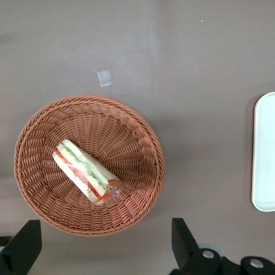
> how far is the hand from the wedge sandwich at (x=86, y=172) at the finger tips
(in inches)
8.9 inches
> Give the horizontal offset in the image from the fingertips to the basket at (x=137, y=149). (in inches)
right 1.8 inches
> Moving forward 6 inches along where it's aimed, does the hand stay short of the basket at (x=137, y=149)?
yes
